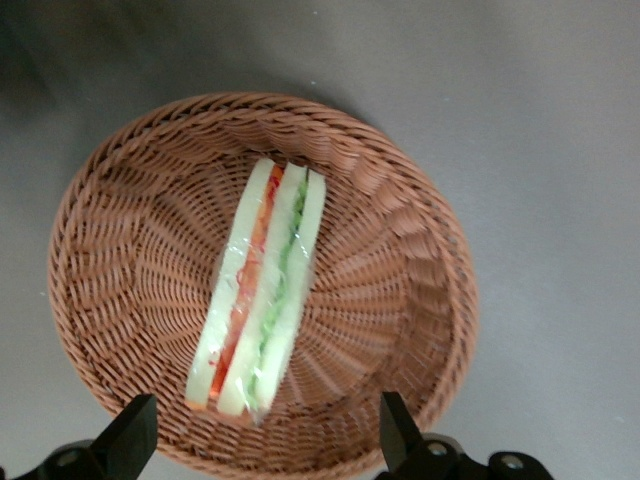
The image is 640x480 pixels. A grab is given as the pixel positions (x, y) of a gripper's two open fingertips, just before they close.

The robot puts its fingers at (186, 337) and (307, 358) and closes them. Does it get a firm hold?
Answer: Yes

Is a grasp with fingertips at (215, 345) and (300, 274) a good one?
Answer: No

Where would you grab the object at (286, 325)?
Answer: [[197, 289], [313, 333]]

